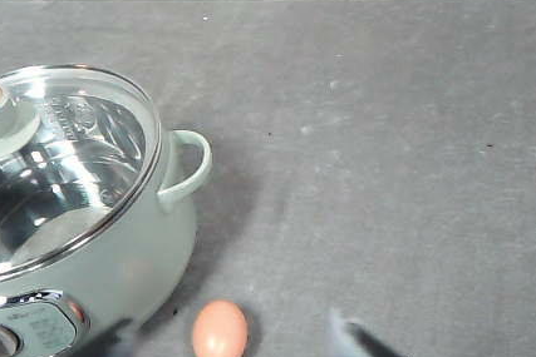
Q: left or right to line up w/ the lid? Reply in plain English.
A: Relative to the gripper, the lid is on the left.
Q: From the tips of the fingers, how far is it to the egg? No need to be exact. Reply in plain English.
A: From the fingertips, the distance to the egg comes to 301 millimetres.
Q: how far do I still have to push forward to be even with the lid
No need to be exact. Reply in plain English.
A: The fingertips would come level with the lid after a forward move of 380 millimetres.
